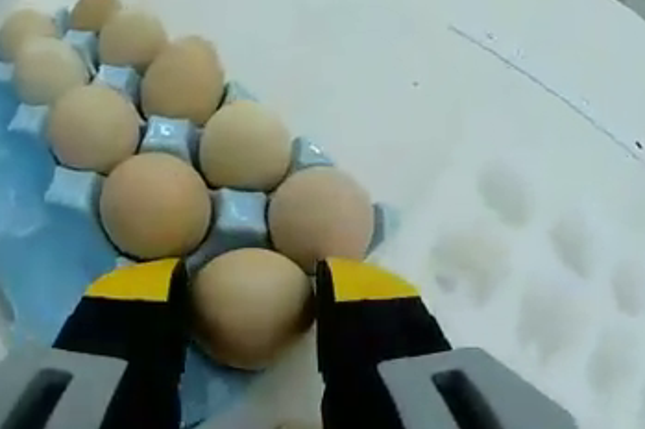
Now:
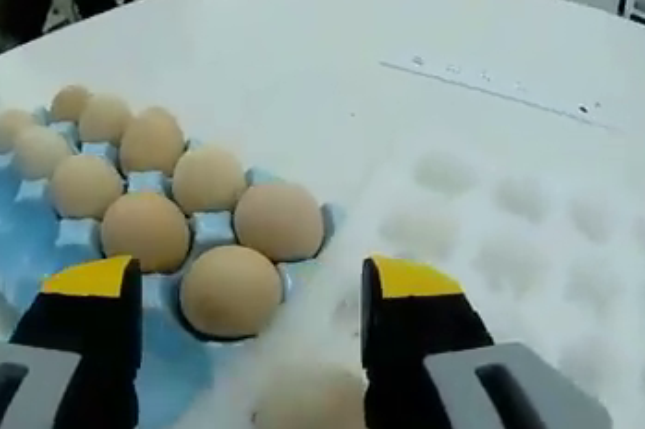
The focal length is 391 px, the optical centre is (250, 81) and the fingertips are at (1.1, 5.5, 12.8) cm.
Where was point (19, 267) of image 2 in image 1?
[1, 212]
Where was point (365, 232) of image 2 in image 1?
[416, 248]
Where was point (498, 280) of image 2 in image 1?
[528, 333]
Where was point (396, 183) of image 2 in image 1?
[455, 192]
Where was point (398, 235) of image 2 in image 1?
[447, 257]
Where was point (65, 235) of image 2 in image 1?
[58, 190]
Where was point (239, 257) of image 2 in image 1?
[268, 266]
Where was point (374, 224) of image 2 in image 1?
[427, 241]
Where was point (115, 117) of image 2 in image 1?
[145, 40]
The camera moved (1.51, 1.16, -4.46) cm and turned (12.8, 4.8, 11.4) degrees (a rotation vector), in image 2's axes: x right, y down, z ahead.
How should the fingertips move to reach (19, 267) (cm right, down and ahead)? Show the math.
Match in image 1: (1, 212)
Lens distortion: noticeable, but triangulation still works here
Corrected for the turn = (1, 212) rotated by (-12.8, -4.8, -11.4) degrees = (-38, 394)
Shift in y = 394 - 267 = 127 px
Pixels from centre = 394 - 81 = 313 px
Depth = (focal length * move down - pixels from centre * move ahead) / shift = (391 * 1.16 - 313 * (-4.46)) / 127 = (453.56 - (-1395.98)) / 127 = 1849.54 / 127 = 14.6 cm
Right of the camera ≈ -11.0 cm
Down from the camera ≈ 8.8 cm
Offset = (right, down, depth) - fingertips = (-11.0, 8.8, 14.6) - (1.1, 5.5, 12.8) = (-12.1, 3.3, 1.8) cm
Between the fingers? no
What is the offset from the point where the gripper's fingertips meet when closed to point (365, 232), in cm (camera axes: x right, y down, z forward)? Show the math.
Match in image 1: (416, 248)
Lens distortion: noticeable, but triangulation still works here
Corrected for the turn = (416, 248) rotated by (-12.8, -4.8, -11.4) degrees = (437, 316)
Shift in y = 316 - 232 = 84 px
Pixels from centre = 316 - 81 = 235 px
Depth = (focal length * move down - pixels from centre * move ahead) / shift = (391 * 1.16 - 235 * (-4.46)) / 84 = (453.56 - (-1048.1)) / 84 = 1501.66 / 84 = 17.9 cm
Right of the camera ≈ 5.7 cm
Down from the camera ≈ 7.5 cm
Offset = (right, down, depth) - fingertips = (5.7, 7.5, 17.9) - (1.1, 5.5, 12.8) = (4.6, 2.0, 5.1) cm
Between the fingers? no
